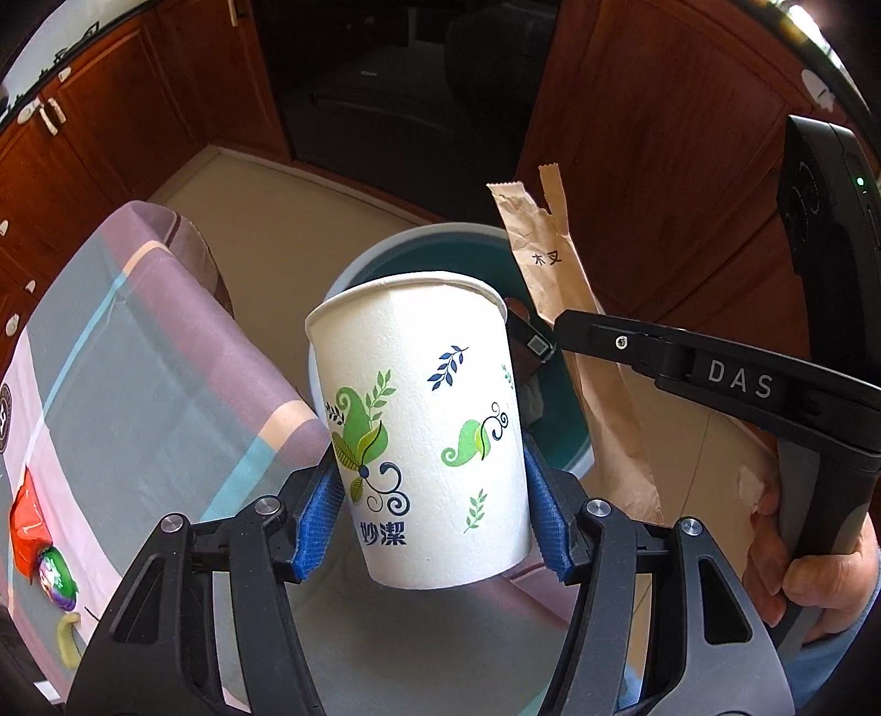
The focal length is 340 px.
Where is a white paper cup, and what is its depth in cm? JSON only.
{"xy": [411, 351], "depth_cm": 8.2}
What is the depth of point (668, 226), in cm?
39.0
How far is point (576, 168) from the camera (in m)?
0.414
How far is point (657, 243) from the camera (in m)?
0.429
